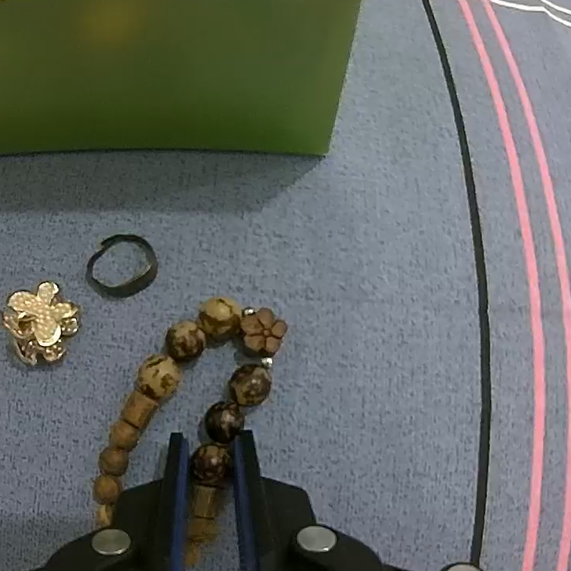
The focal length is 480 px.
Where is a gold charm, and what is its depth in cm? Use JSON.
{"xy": [36, 318], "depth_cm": 12.8}
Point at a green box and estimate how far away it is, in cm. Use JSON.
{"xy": [198, 56], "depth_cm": 10.9}
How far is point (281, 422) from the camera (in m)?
0.131
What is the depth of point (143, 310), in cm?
14.2
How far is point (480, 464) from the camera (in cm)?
12.3
